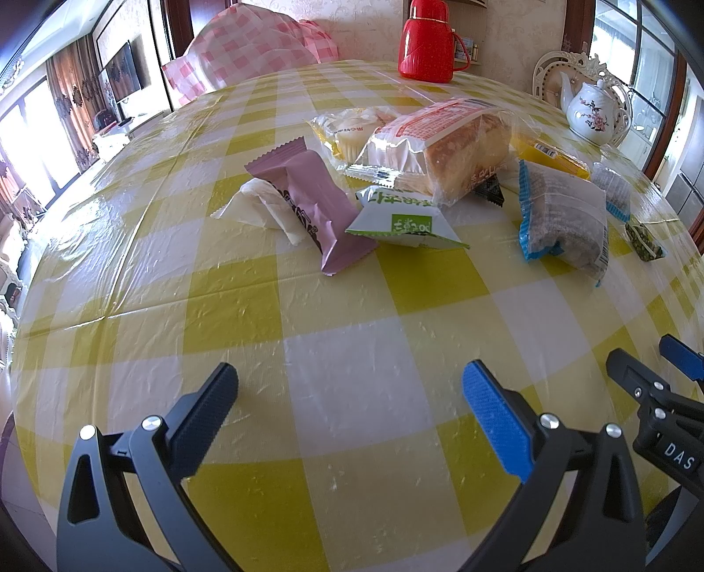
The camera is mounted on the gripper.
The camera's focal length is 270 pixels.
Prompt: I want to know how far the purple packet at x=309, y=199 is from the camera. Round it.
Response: Around 5 inches.

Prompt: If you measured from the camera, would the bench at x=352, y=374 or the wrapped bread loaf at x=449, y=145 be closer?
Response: The bench, it seems.

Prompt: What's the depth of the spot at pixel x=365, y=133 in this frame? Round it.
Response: Close to 8 inches.

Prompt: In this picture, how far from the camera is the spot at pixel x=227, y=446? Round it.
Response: I'd estimate 4 inches.

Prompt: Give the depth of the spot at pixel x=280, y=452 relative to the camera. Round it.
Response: That's 4 inches.

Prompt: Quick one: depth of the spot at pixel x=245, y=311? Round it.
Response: Around 5 inches.

